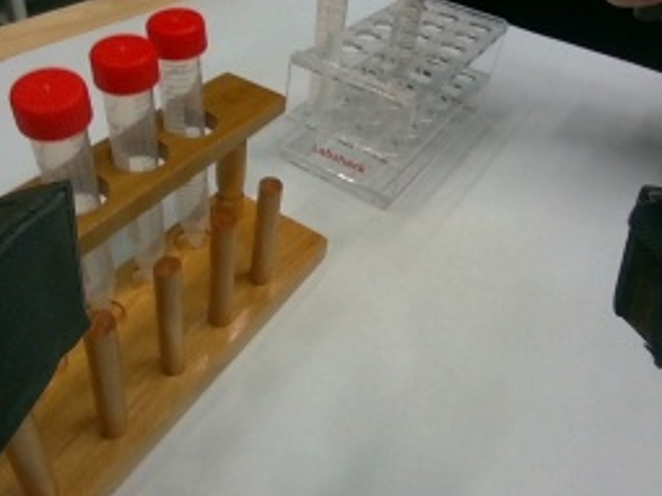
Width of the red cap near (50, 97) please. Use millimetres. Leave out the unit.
19
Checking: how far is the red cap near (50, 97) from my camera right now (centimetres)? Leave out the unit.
15.3
